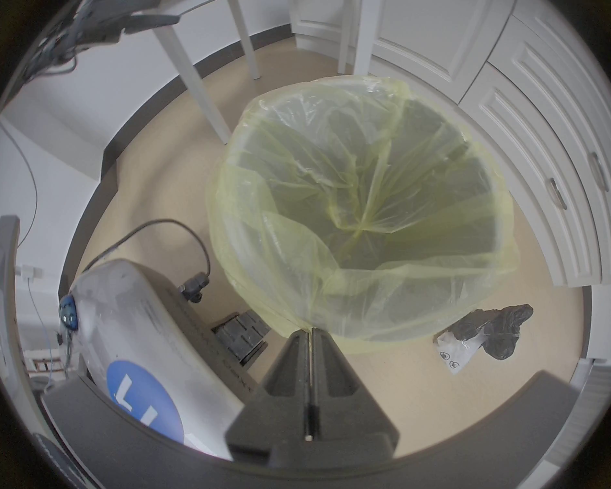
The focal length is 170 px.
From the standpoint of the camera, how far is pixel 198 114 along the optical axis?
0.466m

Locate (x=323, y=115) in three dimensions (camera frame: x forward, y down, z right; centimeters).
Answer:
(13.3, -12.1, 1.7)

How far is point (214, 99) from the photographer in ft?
1.564

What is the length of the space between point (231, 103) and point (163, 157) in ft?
1.012

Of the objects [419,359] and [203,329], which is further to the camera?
[419,359]

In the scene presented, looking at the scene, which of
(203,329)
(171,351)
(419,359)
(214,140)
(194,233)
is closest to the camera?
(171,351)

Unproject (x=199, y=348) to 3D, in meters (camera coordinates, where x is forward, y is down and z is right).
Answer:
(0.123, 0.096, -0.097)

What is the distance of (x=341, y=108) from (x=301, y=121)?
0.042 meters

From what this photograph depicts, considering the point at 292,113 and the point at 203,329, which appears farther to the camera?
the point at 203,329

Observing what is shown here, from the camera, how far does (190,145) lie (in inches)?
17.06

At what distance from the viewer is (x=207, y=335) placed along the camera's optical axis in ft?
0.481

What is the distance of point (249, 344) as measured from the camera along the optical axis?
0.207 m

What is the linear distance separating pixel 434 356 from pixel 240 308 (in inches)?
17.26

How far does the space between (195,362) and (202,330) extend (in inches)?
1.52

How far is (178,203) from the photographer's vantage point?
0.392 m

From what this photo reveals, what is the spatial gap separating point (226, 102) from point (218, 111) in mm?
253

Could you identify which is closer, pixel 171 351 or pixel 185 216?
pixel 171 351

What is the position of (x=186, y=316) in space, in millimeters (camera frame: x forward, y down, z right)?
(143, 74, -123)

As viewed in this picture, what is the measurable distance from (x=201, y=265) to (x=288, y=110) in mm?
365

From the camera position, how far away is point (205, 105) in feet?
0.910

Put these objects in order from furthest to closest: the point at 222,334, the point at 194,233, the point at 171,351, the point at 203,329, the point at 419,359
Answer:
the point at 194,233 > the point at 419,359 > the point at 222,334 > the point at 203,329 > the point at 171,351

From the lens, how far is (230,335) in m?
0.202

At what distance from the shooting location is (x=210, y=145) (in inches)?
16.62
